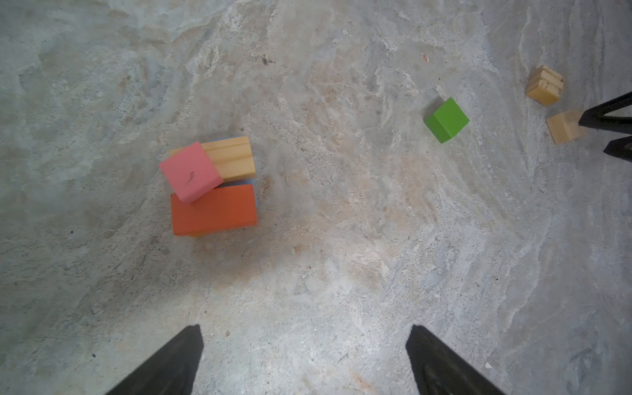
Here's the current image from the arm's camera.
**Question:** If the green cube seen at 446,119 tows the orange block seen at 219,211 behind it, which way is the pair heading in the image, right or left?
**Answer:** Right

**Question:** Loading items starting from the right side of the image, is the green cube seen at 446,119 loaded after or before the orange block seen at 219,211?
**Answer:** Before

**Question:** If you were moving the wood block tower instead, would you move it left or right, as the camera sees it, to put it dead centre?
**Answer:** Right

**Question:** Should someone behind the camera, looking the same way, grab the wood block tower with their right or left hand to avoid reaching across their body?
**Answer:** Left

